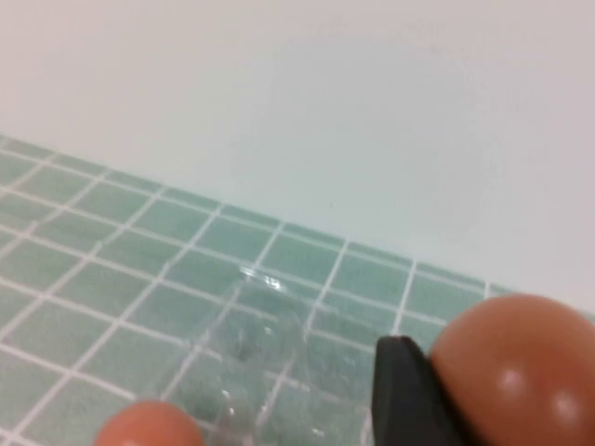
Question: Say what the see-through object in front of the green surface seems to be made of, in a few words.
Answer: Clear plastic

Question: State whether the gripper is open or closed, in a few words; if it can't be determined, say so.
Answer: Can't tell from this view

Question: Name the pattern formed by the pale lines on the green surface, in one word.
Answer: Grid

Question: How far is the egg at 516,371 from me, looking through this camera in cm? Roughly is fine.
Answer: 10 centimetres

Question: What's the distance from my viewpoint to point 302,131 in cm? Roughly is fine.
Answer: 36 centimetres

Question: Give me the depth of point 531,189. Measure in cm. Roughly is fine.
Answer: 32 centimetres

